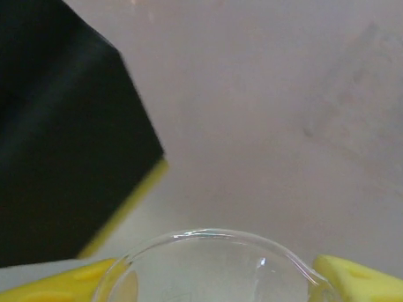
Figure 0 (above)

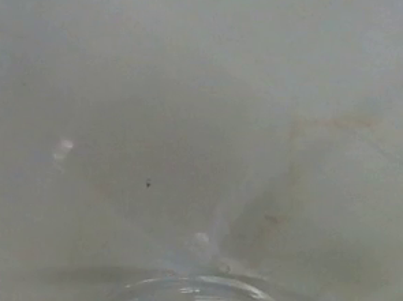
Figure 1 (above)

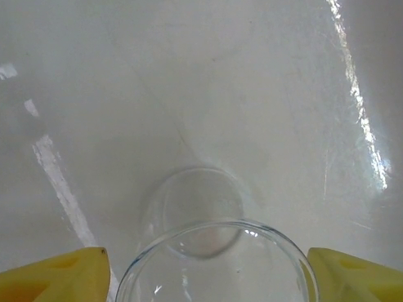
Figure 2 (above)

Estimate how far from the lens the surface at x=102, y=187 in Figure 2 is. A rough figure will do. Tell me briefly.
5 inches from the camera.
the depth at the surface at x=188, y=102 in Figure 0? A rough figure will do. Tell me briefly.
Estimated at 9 inches.
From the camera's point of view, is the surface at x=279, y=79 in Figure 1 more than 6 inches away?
No.
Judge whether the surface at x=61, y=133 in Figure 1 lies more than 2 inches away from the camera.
Yes.
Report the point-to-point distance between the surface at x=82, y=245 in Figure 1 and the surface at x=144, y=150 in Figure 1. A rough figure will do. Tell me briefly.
Around 1 inch.
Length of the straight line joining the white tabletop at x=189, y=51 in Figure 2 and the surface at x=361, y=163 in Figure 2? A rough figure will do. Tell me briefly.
Around 3 inches, point to point.
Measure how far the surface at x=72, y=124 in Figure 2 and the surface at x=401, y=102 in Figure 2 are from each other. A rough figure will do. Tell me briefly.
Straight line: 5 inches.
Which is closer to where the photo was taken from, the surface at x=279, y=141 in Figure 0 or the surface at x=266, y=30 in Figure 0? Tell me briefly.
The surface at x=279, y=141 in Figure 0.
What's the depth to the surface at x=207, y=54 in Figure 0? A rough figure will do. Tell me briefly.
11 inches.
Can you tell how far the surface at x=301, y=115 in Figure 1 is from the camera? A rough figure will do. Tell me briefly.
Depth: 4 inches.
